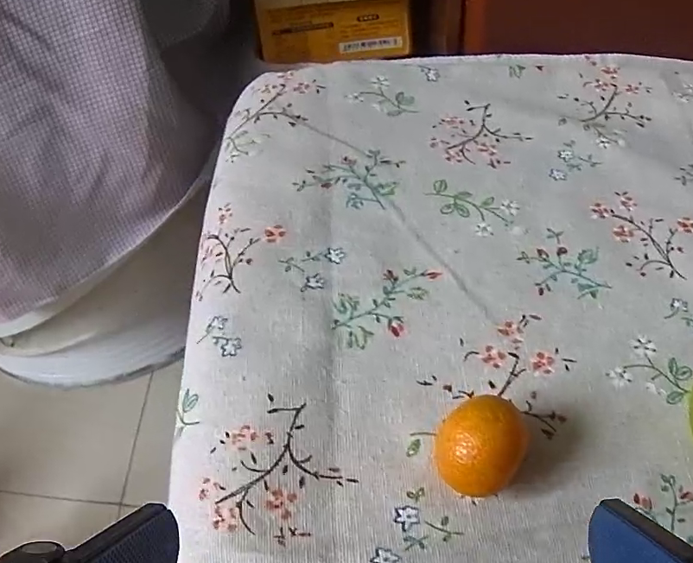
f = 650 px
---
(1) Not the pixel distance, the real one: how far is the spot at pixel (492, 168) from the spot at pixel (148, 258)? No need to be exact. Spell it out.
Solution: fourteen inches
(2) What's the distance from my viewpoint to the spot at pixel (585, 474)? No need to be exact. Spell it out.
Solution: nine inches
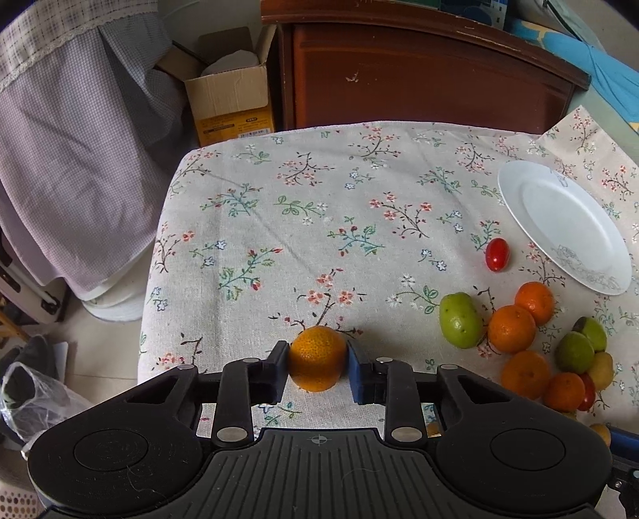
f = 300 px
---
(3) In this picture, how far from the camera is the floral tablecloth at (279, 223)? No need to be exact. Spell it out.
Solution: nine inches
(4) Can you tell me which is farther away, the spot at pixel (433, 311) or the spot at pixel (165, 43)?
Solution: the spot at pixel (165, 43)
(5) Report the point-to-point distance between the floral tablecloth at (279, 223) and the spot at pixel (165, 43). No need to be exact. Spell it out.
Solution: seventeen inches
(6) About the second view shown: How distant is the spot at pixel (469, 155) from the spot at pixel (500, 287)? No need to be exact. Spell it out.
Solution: seven inches
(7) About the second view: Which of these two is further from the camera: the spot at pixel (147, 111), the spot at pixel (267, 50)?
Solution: the spot at pixel (267, 50)
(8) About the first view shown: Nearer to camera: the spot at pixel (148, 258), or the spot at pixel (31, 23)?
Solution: the spot at pixel (31, 23)
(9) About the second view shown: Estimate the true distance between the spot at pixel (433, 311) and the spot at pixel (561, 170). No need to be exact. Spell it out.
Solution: fifteen inches
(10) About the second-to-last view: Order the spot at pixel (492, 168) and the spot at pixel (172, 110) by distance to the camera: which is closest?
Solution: the spot at pixel (492, 168)
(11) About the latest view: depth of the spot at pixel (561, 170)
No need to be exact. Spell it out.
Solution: thirteen inches
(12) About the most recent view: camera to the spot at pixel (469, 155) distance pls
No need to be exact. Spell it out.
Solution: twelve inches
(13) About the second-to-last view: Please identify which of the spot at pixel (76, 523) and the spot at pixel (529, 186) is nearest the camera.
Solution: the spot at pixel (529, 186)
